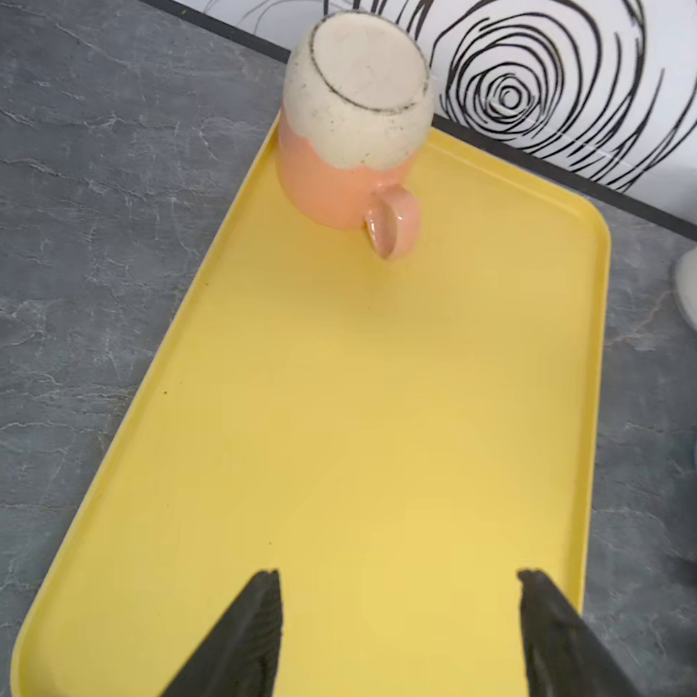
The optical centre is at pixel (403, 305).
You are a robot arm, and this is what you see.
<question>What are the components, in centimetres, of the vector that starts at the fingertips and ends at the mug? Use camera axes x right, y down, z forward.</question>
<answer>-2.4, -14.6, 16.1</answer>
